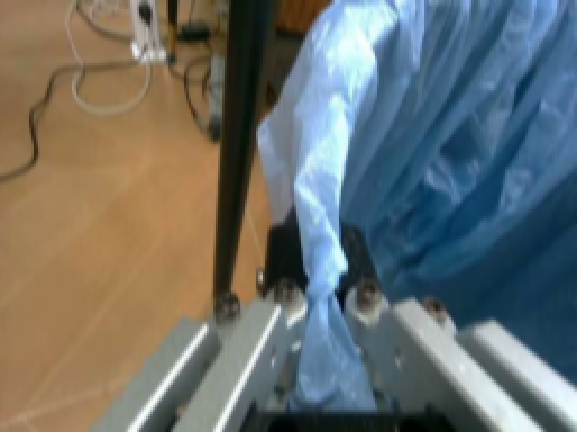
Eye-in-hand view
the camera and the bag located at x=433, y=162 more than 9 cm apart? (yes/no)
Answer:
yes
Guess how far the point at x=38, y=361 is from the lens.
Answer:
43.9 cm
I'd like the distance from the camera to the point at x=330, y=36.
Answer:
10.3 cm
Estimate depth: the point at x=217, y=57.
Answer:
92.3 cm
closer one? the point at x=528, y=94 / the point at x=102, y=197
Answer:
the point at x=528, y=94
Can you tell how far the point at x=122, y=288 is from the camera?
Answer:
52.1 cm
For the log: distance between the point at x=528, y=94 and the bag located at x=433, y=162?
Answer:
4.9 cm
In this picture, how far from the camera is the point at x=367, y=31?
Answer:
10.8 cm
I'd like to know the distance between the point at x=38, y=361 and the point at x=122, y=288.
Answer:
13.4 cm
